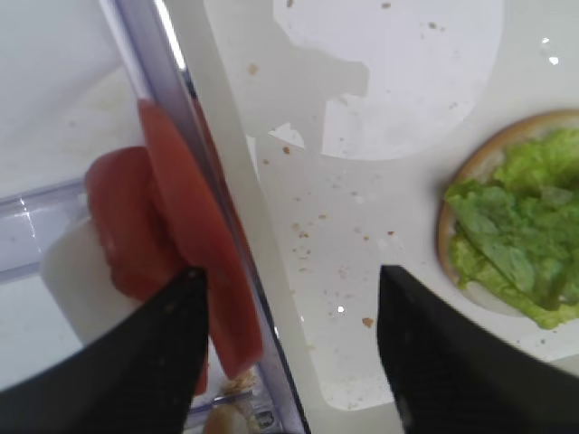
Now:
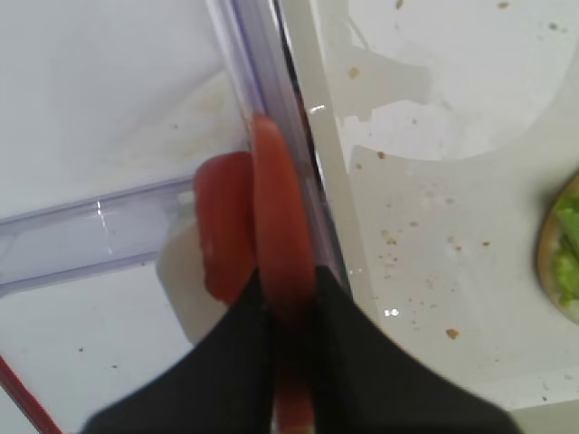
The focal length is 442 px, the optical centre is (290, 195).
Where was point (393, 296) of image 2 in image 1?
[309, 288]
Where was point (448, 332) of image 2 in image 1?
[364, 321]
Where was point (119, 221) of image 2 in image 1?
[18, 226]
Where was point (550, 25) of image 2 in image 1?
[430, 24]
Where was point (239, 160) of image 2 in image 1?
[136, 155]
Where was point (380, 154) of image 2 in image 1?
[285, 149]
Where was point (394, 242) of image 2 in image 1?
[306, 235]
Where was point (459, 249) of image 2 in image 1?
[366, 239]
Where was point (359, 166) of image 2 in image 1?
[266, 162]
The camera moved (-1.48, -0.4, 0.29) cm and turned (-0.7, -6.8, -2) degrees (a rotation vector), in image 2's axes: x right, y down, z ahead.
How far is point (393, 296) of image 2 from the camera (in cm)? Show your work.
Same point in image 1: (309, 288)
Lens distortion: small
Corrected for the turn = (309, 288) rotated by (0.7, 6.8, 2) degrees = (359, 285)
Parallax in x = 359 - 393 = -34 px
Pixels from centre = 359 - 290 = 69 px
Depth = (focal length * move right - pixels from centre * move ahead) / parallax = (442 * (-1.48) - 69 * 0.29) / (-34) = (-654.16 - 20.01) / (-34) = -674.17 / (-34) = 19.8 cm
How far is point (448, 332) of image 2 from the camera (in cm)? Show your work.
Same point in image 1: (364, 321)
Lens distortion: small
Corrected for the turn = (364, 321) rotated by (0.7, 6.8, 2) degrees = (414, 322)
Parallax in x = 414 - 448 = -34 px
Pixels from centre = 414 - 290 = 124 px
Depth = (focal length * move right - pixels from centre * move ahead) / parallax = (442 * (-1.48) - 124 * 0.29) / (-34) = (-654.16 - 35.96) / (-34) = -690.12 / (-34) = 20.3 cm
